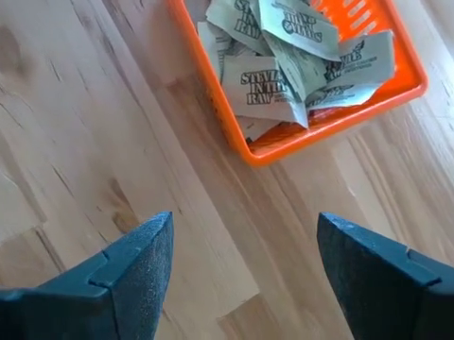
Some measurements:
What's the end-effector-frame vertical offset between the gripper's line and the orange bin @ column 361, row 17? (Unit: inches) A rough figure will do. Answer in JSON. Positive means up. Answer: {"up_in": 3}
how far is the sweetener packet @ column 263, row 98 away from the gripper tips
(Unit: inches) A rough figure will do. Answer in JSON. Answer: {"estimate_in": 4}
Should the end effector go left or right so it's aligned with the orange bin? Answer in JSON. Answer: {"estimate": "right"}
